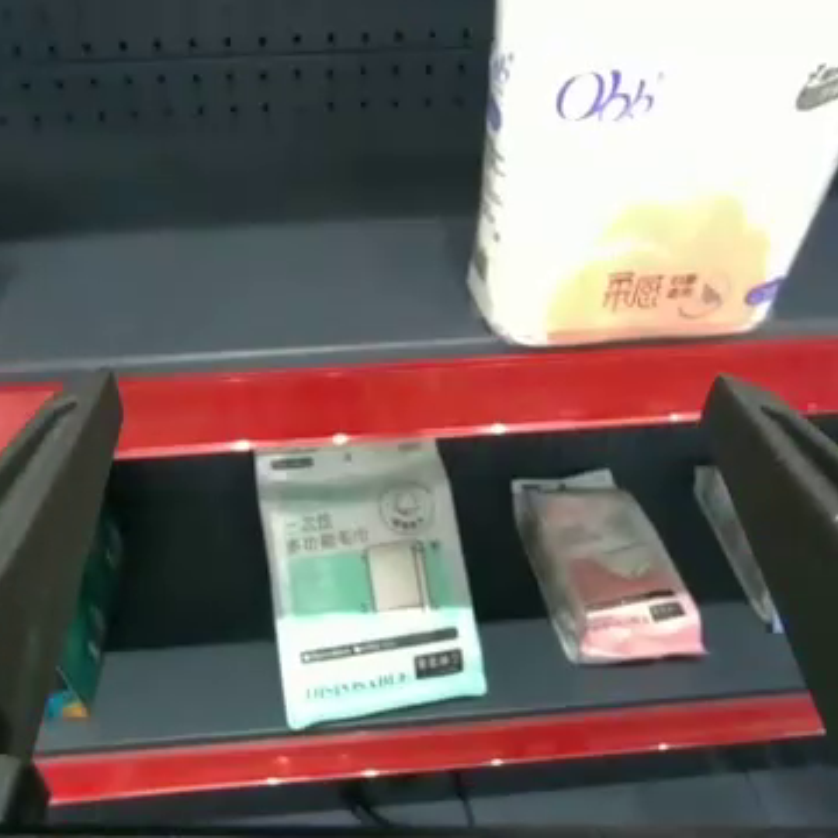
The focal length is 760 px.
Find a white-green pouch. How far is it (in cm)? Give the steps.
Location: (373, 613)
Edge pixels: (274, 592), (460, 563)
Size in pixels = √((460 − 274)² + (592 − 563)²) = 188 px
Real size ≈ 15.9 cm
Depth = focal length × real size ÷ size in pixels = 760 × 15.9 ÷ 188 = 64.3 cm
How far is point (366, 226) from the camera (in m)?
0.456
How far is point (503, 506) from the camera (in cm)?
78.7
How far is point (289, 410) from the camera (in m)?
0.368
